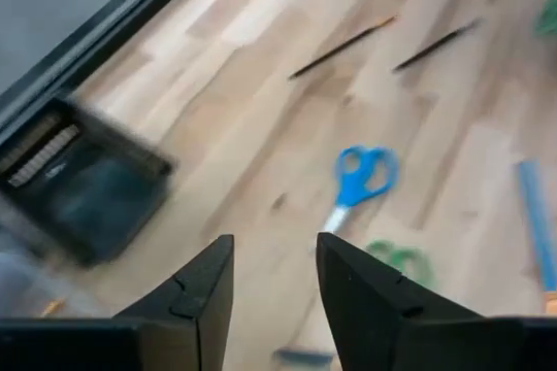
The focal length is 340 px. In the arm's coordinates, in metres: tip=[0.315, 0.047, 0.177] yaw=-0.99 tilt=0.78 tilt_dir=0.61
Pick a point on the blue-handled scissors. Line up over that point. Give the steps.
Blue-handled scissors: at (357, 184)
Going straight down, the gripper lands at: (265, 304)
Error right in the picture ≈ 0.092 m
Error up in the picture ≈ 0.109 m
Picture right, in the arm's axes = (cos(yaw), sin(yaw)) = (cos(-0.99), sin(-0.99)) = (0.549, -0.836)
Picture up, in the arm's axes = (-sin(yaw), cos(yaw)) = (0.836, 0.549)
Move = error right * picture right + error up * picture up = 0.092 * (0.549, -0.836) + 0.109 * (0.836, 0.549) = (0.142, -0.017) m
Target = tip + move = (0.315, 0.047) + (0.142, -0.017) = (0.457, 0.030) m
Length of the move = sqrt(0.142^2 + (-0.017)^2) = 0.143 m
Lined up already (within 0.02 m)? 0.143 >= 0.02, so no
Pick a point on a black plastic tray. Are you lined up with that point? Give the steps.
Black plastic tray: at (77, 191)
Going straight down, the gripper lands at: (265, 304)
Error right in the picture ≈ -0.184 m
Error up in the picture ≈ 0.108 m
Picture right, in the arm's axes = (cos(yaw), sin(yaw)) = (cos(-0.99), sin(-0.99)) = (0.549, -0.836)
Picture up, in the arm's axes = (-sin(yaw), cos(yaw)) = (0.836, 0.549)
Move = error right * picture right + error up * picture up = -0.184 * (0.549, -0.836) + 0.108 * (0.836, 0.549) = (-0.011, 0.213) m
Target = tip + move = (0.315, 0.047) + (-0.011, 0.213) = (0.304, 0.260) m
Length of the move = sqrt((-0.011)^2 + 0.213^2) = 0.213 m
Lined up (within 0.02 m)? 0.213 >= 0.02, so no
